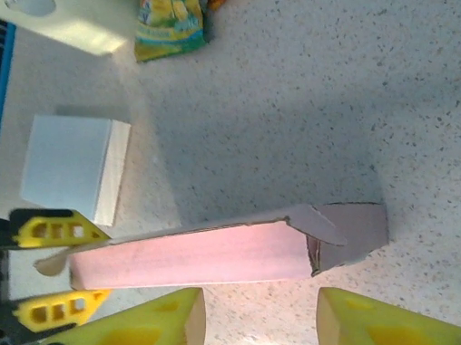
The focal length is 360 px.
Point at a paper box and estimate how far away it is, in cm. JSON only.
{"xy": [297, 242], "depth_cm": 14.9}
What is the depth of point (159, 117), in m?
0.426
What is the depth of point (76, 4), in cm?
39.7
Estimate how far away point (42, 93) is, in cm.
59.9
